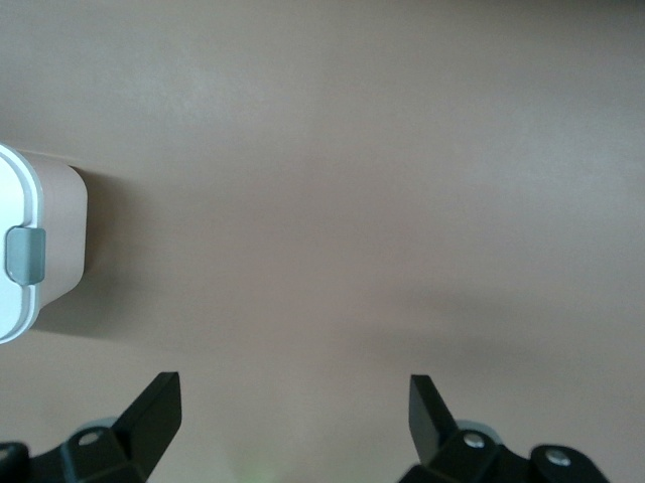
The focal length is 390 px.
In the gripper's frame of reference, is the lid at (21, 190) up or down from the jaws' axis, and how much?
up: 8.7 centimeters
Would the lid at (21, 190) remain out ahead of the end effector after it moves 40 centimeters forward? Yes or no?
no
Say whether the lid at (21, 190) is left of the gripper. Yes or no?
yes
